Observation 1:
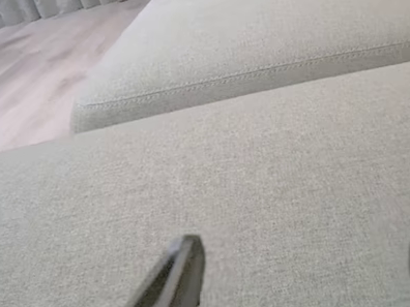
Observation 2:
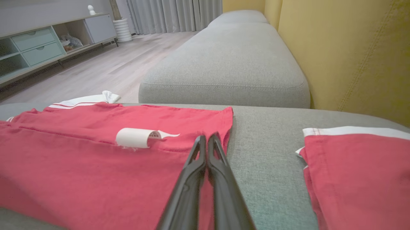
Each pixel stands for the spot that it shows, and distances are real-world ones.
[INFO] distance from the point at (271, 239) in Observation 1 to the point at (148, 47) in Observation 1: 22.5 inches
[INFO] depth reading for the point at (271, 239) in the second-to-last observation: 9.7 inches
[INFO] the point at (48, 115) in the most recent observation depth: 11.4 inches
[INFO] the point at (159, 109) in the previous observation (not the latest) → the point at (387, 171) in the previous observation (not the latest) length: 17.9 inches
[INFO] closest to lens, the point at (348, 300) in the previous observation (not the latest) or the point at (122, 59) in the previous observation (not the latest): The point at (348, 300) in the previous observation (not the latest)
